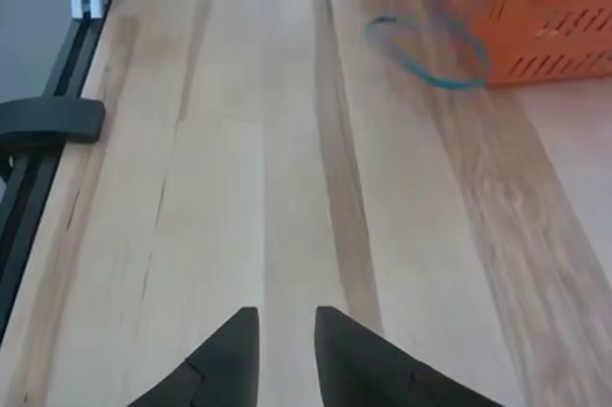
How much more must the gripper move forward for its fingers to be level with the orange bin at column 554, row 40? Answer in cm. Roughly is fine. 13cm
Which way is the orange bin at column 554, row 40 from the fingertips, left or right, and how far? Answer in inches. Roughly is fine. right by 5in
